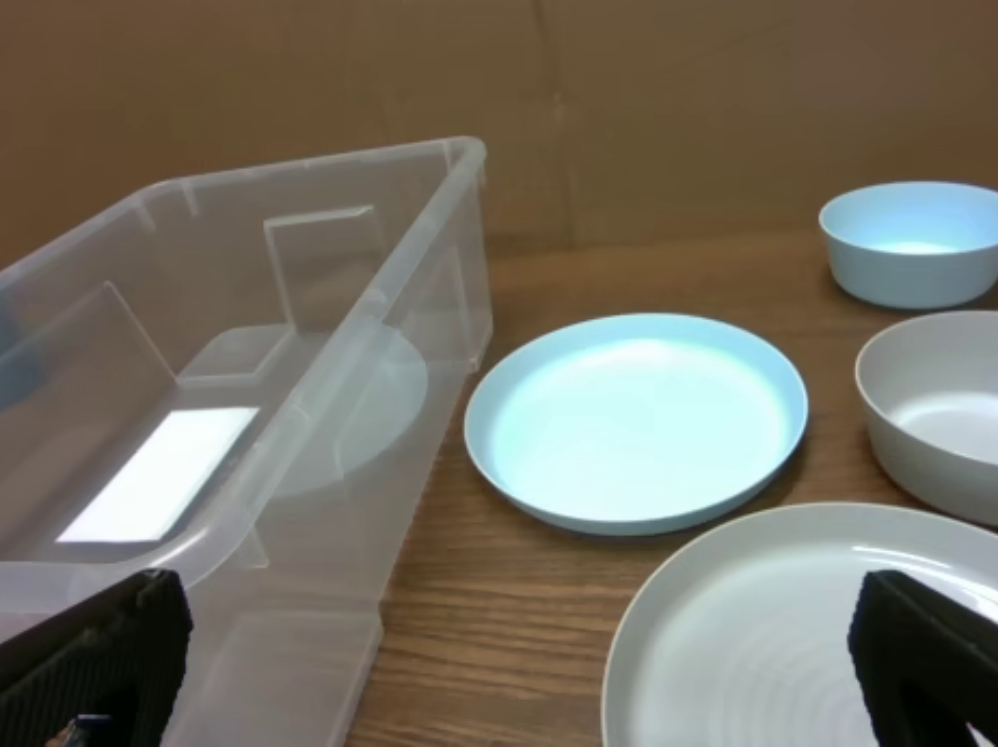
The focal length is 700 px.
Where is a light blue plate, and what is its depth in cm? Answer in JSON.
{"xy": [634, 424], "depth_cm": 40.2}
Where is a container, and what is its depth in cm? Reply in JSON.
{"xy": [249, 322], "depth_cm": 58.5}
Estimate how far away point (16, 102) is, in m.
0.65
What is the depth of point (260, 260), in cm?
54.9
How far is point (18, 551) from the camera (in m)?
0.39
